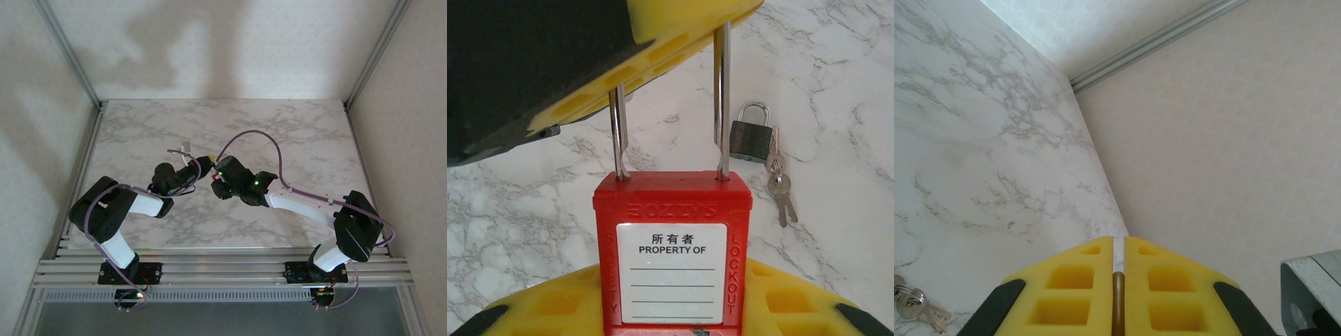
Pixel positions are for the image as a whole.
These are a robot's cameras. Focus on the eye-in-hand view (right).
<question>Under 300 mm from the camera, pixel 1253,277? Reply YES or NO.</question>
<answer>NO.</answer>
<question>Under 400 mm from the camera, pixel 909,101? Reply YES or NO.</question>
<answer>YES.</answer>
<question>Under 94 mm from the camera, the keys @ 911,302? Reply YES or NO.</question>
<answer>NO.</answer>
